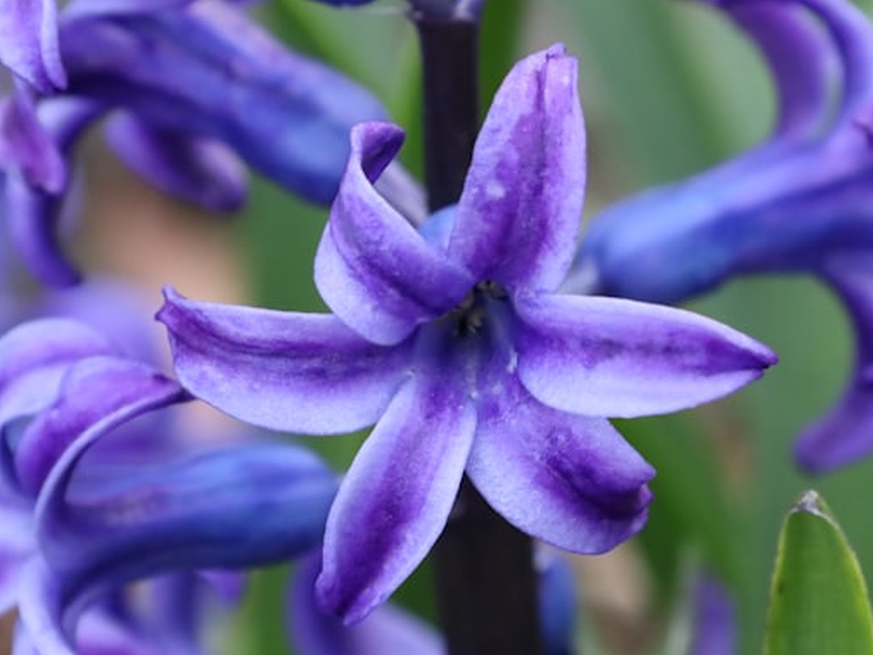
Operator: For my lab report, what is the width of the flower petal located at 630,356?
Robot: 0.6 centimetres.
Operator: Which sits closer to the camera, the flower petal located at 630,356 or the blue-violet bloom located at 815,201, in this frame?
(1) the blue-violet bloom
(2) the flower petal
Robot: 2
